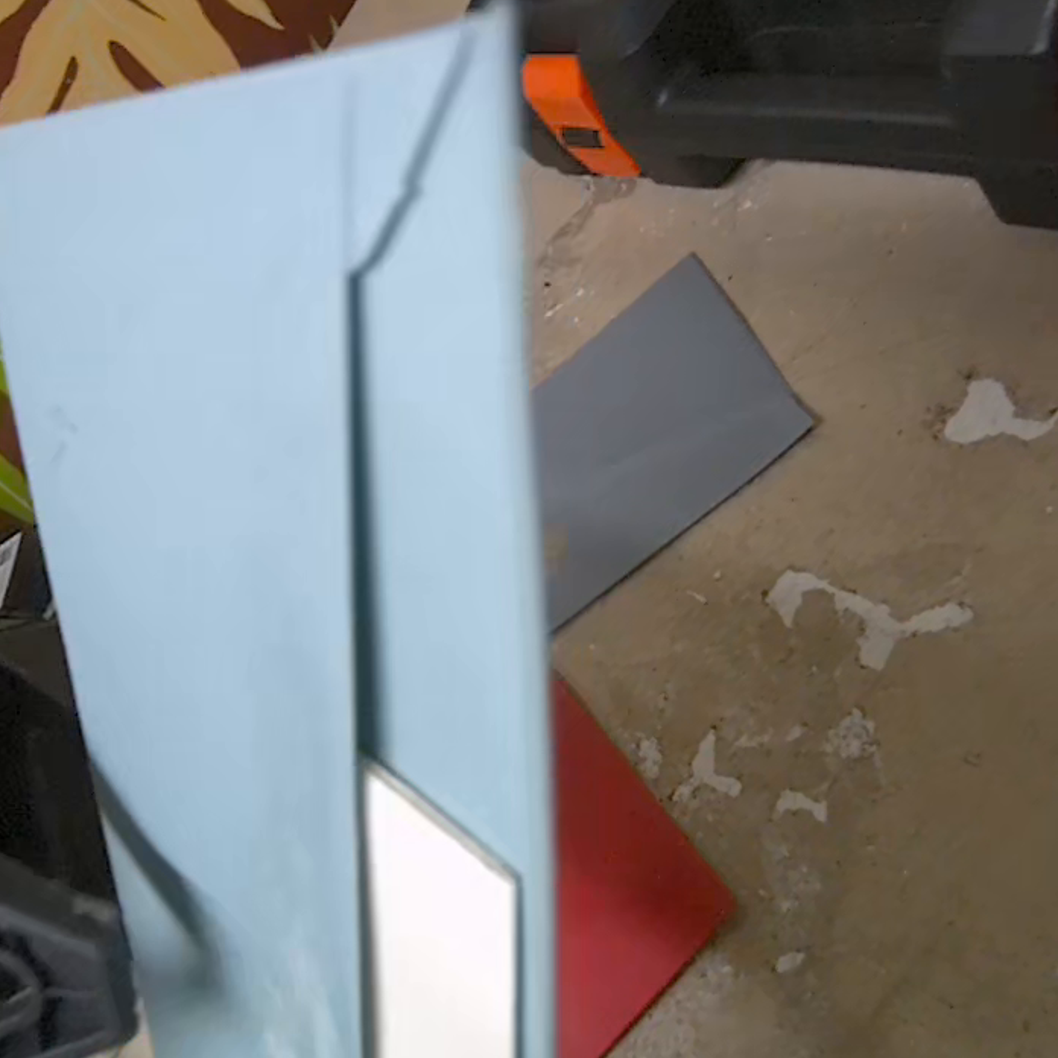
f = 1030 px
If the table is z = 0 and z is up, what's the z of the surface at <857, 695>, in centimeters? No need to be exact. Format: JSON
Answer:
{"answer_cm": 0}
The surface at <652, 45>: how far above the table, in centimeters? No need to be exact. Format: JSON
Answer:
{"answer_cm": 7}
